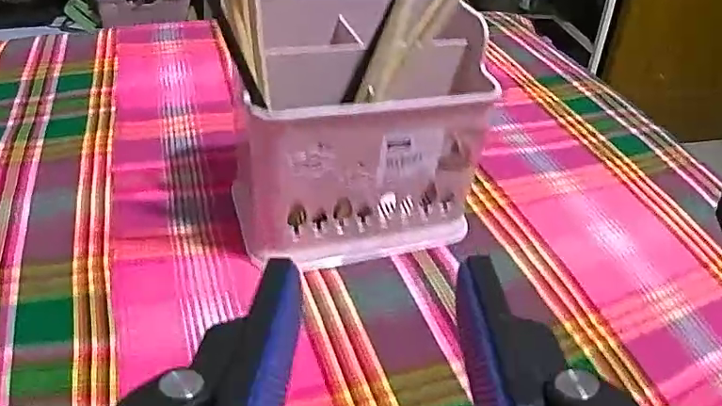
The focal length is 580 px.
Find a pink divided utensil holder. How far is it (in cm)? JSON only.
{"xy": [333, 185], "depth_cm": 32.1}
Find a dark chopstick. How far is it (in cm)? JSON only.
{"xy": [354, 87], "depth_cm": 34.2}
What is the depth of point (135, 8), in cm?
119.7
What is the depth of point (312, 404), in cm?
26.1
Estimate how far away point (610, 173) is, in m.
0.461
